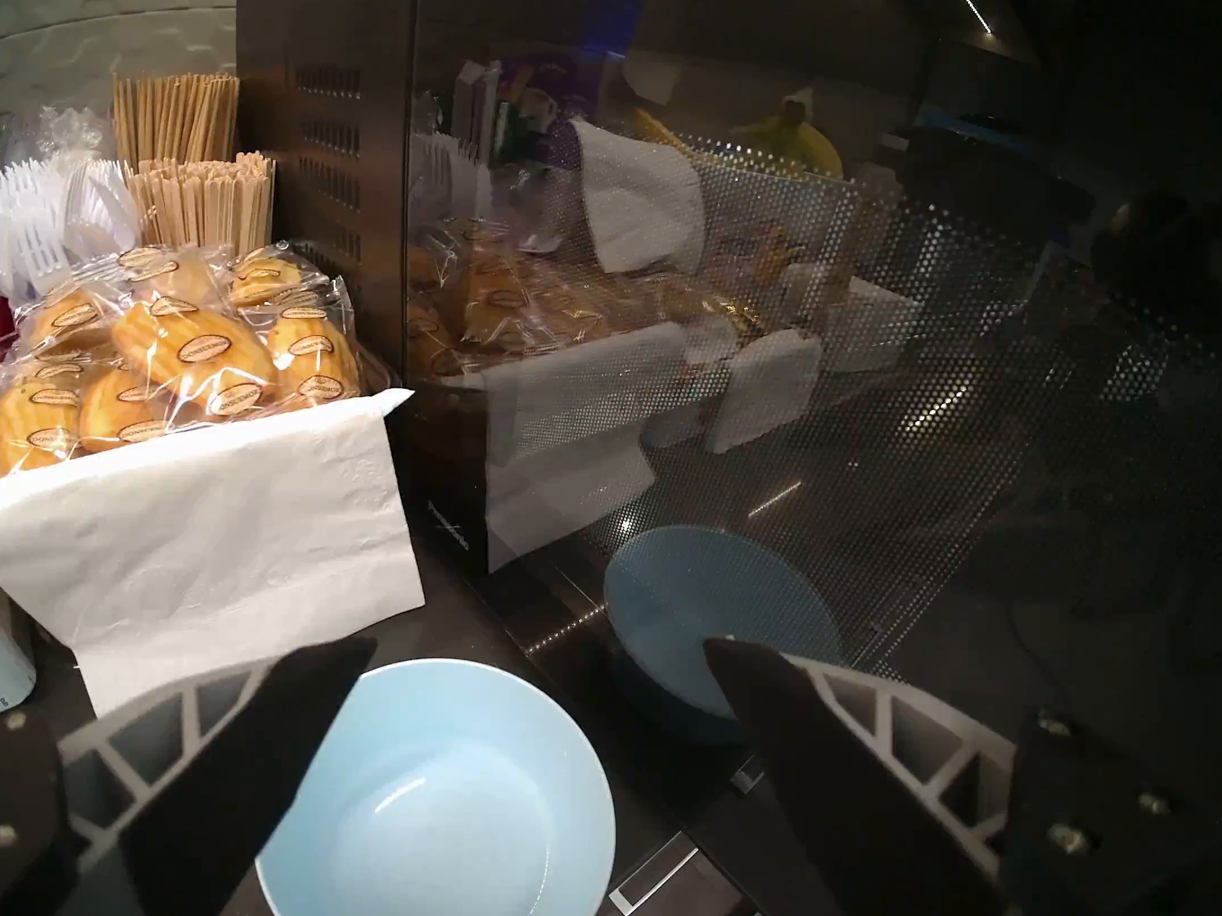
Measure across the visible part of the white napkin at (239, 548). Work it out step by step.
True size ≈ 16.4 cm
Opposite edges: (19, 604), (403, 507)
Apparent size = √((403 − 19)² + (604 − 507)²) = 396 px
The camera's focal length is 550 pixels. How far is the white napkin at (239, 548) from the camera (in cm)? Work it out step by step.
Depth = focal length × true size / apparent size = 550 × 16.4 / 396 = 22.8 cm
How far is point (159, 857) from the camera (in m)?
0.058
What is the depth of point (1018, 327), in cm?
9.7
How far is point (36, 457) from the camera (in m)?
0.197
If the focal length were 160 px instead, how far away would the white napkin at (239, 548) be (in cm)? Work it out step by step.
Depth = focal length × true size / apparent size = 160 × 16.4 / 396 = 6.6 cm
